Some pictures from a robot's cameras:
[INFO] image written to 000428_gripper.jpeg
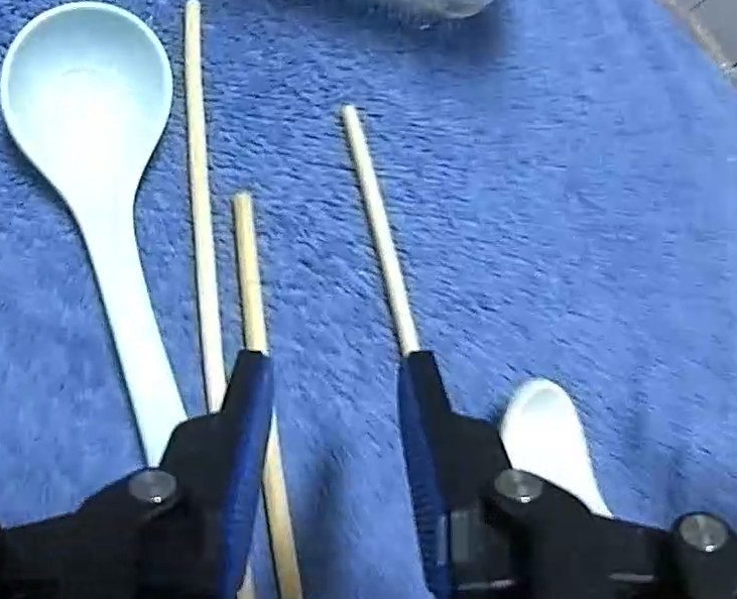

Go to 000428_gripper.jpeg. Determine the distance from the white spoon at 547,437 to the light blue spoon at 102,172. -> 162 millimetres
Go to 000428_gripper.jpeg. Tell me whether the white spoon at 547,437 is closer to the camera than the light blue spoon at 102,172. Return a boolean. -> false
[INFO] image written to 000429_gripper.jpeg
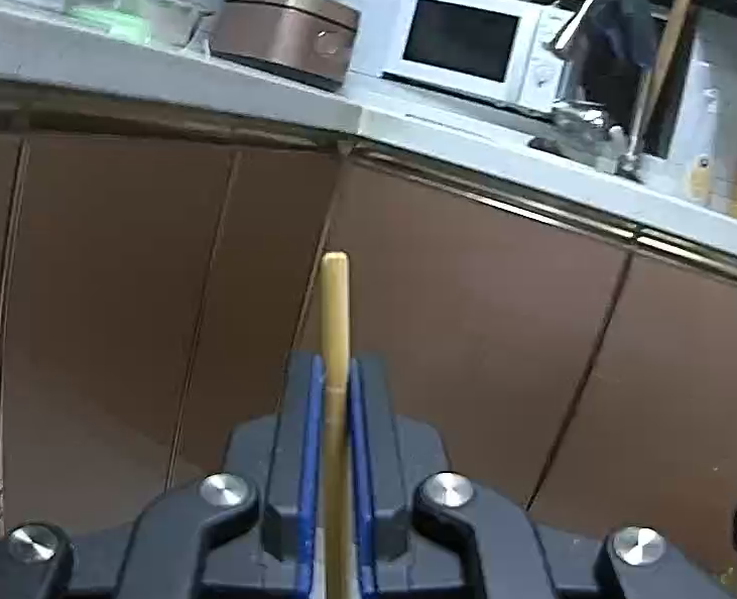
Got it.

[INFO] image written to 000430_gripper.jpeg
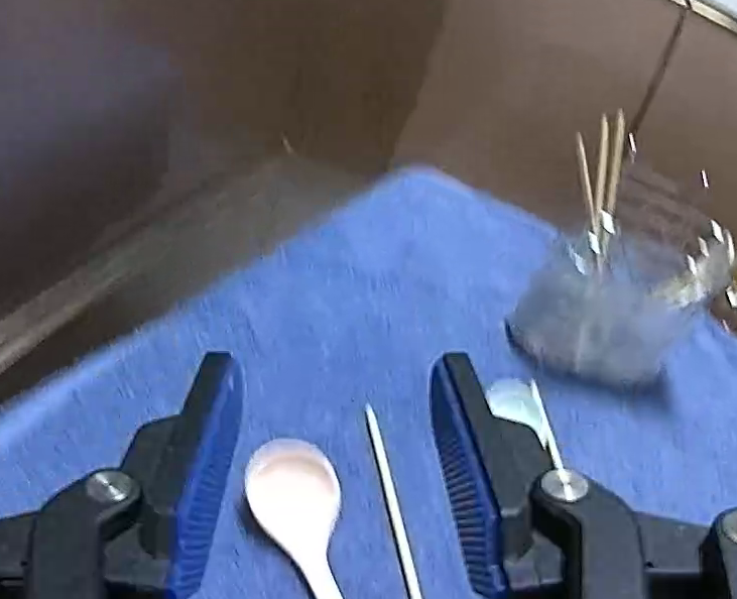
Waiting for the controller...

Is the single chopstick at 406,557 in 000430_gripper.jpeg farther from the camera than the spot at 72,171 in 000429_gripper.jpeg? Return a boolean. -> false
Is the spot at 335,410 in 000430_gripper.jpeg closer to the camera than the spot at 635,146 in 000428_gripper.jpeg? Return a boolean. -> false
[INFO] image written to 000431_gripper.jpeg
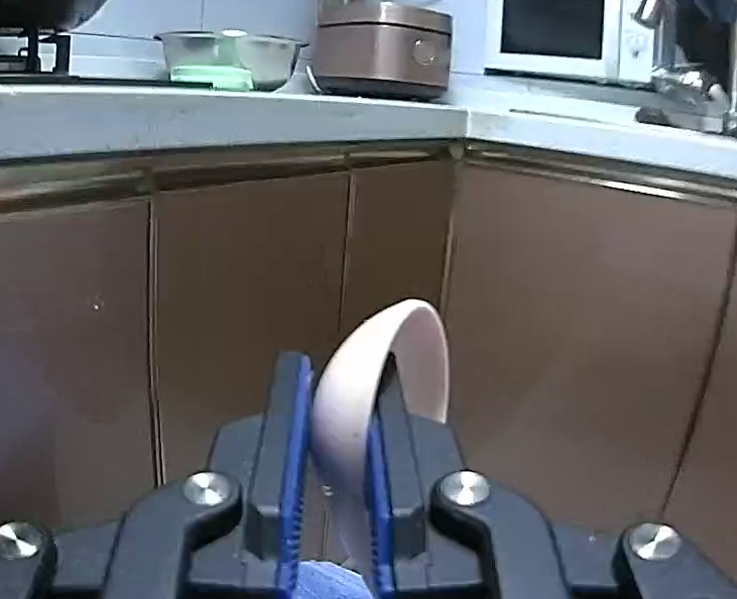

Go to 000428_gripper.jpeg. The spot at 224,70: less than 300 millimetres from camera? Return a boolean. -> true
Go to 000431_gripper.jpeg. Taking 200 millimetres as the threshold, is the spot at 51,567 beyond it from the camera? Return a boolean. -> false
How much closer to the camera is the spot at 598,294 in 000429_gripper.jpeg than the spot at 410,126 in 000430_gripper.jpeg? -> 473 millimetres
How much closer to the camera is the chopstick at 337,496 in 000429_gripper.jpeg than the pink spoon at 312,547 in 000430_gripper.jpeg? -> 185 millimetres
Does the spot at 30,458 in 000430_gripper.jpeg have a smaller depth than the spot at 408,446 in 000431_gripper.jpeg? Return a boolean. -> false
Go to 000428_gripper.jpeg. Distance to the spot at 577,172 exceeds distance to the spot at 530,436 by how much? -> 66 millimetres
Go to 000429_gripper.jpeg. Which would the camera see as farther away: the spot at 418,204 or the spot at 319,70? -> the spot at 319,70
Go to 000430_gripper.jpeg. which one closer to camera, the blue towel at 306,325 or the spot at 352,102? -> the blue towel at 306,325
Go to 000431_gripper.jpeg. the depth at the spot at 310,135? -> 596 millimetres
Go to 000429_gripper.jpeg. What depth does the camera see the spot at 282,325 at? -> 935 millimetres
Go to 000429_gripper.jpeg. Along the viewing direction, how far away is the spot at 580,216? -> 821 millimetres
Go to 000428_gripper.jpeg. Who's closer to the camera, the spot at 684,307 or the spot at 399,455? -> the spot at 399,455
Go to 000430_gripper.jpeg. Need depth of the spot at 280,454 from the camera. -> 322 millimetres
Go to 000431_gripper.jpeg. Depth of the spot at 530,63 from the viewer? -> 1333 millimetres
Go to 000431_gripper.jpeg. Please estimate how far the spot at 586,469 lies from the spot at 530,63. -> 911 millimetres
